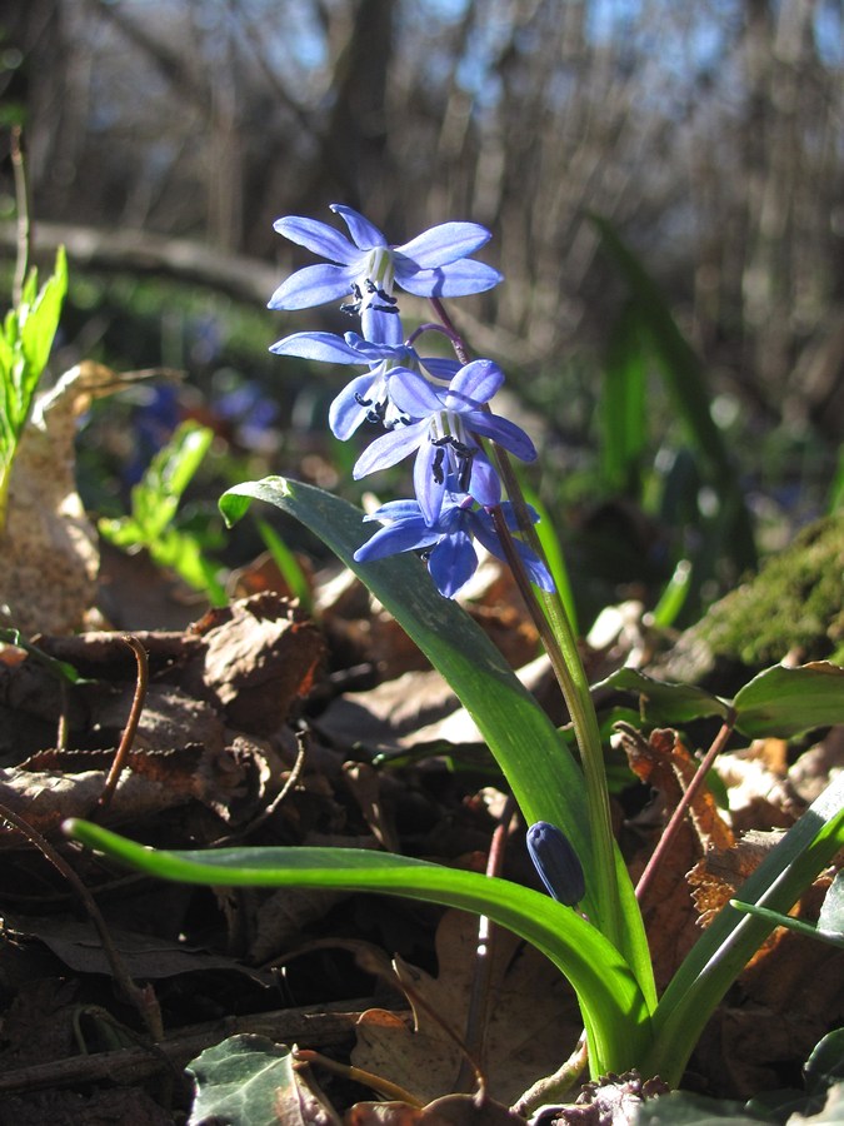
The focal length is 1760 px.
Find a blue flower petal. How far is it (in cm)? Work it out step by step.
Position in the image: (447, 278)
Edges: (395, 278), (503, 278)
Size in the image = 503 - 395 = 108 px
True size ≈ 1.5 cm
Depth = focal length * true size / size in the image = 1760 * 1.5 / 108 = 24.4 cm
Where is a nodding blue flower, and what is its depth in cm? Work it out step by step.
Position in the image: (381, 269)
Edges: (276, 289), (497, 272)
Size in the image = sqrt((497 - 276)^2 + (289 - 272)^2) = 222 px
True size ≈ 3.2 cm
Depth = focal length * true size / size in the image = 1760 * 3.2 / 222 = 25.4 cm
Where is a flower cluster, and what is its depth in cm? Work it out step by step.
Position in the image: (411, 388)
Edges: (348, 208), (472, 572)
Size in the image = sqrt((472 - 348)^2 + (572 - 208)^2) = 385 px
True size ≈ 5.5 cm
Depth = focal length * true size / size in the image = 1760 * 5.5 / 385 = 25.1 cm
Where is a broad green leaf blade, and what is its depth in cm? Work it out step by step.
Position in the image: (430, 886)
Edges: (65, 826), (640, 991)
Size in the image = sqrt((640 - 65)^2 + (991 - 826)^2) = 598 px
True size ≈ 8.1 cm
Depth = focal length * true size / size in the image = 1760 * 8.1 / 598 = 23.8 cm
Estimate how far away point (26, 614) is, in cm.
37.8
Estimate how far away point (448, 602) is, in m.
0.28
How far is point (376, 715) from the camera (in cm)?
37.1
